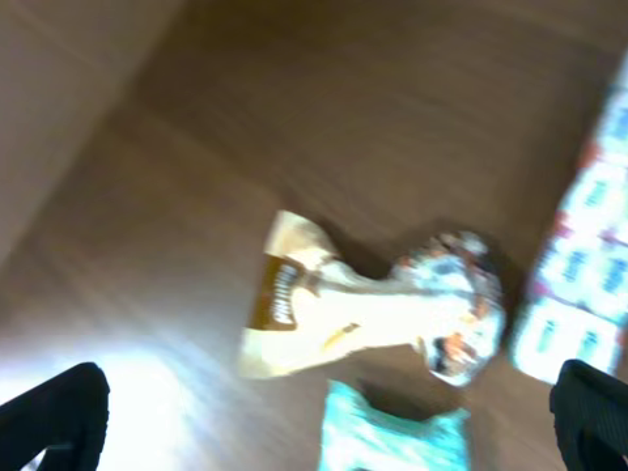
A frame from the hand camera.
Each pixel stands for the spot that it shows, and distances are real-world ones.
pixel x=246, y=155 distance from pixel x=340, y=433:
297 millimetres
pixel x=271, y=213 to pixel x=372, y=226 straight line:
108 millimetres
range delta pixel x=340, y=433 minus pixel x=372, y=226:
-71 millimetres
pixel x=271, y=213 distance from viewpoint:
446 millimetres
